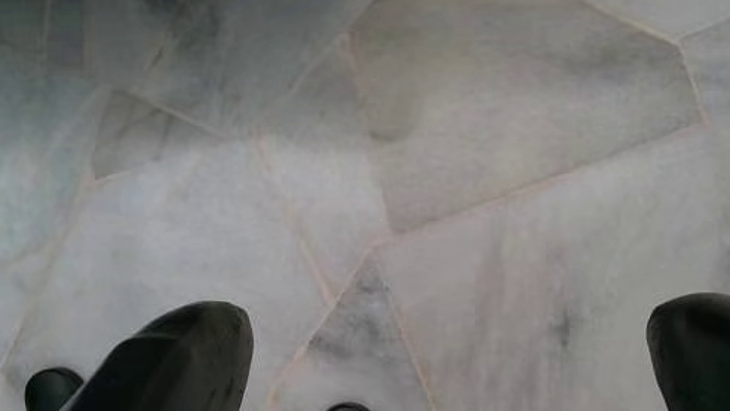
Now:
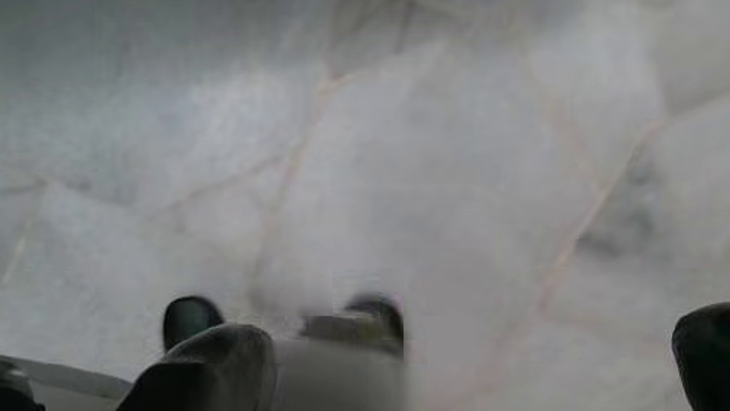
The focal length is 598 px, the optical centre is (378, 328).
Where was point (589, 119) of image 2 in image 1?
[324, 232]
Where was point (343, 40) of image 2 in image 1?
[107, 145]
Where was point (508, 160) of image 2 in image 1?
[249, 263]
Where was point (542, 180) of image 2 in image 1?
[280, 283]
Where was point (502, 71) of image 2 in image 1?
[247, 184]
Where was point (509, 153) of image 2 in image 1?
[251, 256]
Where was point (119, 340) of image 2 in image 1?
out of view
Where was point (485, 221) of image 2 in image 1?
hidden
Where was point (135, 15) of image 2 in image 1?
out of view
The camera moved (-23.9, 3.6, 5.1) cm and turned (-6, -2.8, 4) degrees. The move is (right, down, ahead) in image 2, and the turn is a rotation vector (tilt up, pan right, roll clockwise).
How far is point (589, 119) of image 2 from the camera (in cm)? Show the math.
Same point in image 1: (324, 232)
Lens distortion: small
Corrected for the turn = (324, 232) rotated by (6, 2.8, -4) degrees = (344, 170)
Shift in x = 344 − 589 = -245 px
Pixels from centre = 344 − 378 = -34 px
Depth = (focal length × move right − pixels from centre × move ahead) / shift = (598 × (-23.9) − (-34) × 5.1) / (-245) = (-14292.2 − (-173.4)) / (-245) = -14118.8 / (-245) = 57.6 cm
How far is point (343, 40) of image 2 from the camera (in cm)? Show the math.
Same point in image 1: (107, 145)
Lens distortion: small
Corrected for the turn = (107, 145) rotated by (6, 2.8, -4) degrees = (118, 98)
Shift in x = 118 − 343 = -225 px
Pixels from centre = 118 − 378 = -260 px
Depth = (focal length × move right − pixels from centre × move ahead) / shift = (598 × (-23.9) − (-260) × 5.1) / (-225) = (-14292.2 − (-1326)) / (-225) = -12966.2 / (-225) = 57.6 cm
